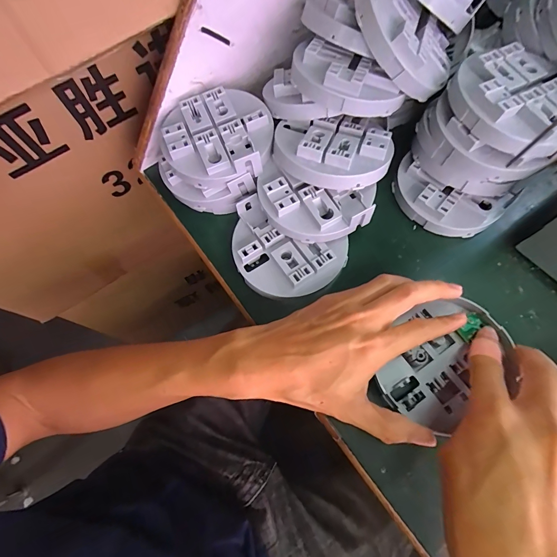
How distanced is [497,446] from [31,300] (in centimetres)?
58.9

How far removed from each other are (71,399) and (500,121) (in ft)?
1.337

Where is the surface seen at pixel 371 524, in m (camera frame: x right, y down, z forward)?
(0.121, 0.319, 0.415)

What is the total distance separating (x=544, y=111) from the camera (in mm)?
237

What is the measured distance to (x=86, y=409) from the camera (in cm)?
27.6

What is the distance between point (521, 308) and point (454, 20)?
24.3 cm

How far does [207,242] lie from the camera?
0.349 m

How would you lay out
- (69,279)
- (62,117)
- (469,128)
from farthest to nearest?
1. (69,279)
2. (62,117)
3. (469,128)

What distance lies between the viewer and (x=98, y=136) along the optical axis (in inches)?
14.30

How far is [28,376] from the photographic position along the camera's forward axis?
278 millimetres

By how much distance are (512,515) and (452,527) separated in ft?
0.097

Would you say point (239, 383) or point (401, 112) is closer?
point (239, 383)

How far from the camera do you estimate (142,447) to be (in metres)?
0.423

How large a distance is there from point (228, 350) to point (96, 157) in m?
0.298

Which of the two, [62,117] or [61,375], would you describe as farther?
[62,117]

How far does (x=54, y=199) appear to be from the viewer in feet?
1.285

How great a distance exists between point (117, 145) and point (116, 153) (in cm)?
1.1

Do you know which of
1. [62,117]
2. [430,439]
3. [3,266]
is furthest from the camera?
[3,266]

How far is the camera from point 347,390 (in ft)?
0.728

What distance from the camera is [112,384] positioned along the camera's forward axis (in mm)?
267

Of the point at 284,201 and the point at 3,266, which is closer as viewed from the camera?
the point at 284,201

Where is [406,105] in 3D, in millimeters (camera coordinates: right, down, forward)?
(133, -179, 332)

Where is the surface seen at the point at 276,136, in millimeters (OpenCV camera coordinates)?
(-2, -124, 280)
